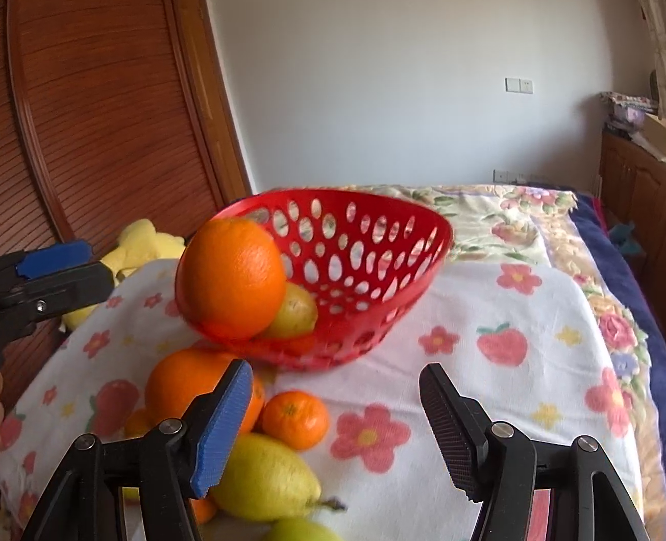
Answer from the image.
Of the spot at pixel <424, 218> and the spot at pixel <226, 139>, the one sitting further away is the spot at pixel <226, 139>.
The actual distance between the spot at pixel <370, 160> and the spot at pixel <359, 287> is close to one hundred eighty-two centimetres.
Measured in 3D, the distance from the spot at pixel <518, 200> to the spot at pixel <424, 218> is ninety-six centimetres.
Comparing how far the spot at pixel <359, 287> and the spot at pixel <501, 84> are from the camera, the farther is the spot at pixel <501, 84>.
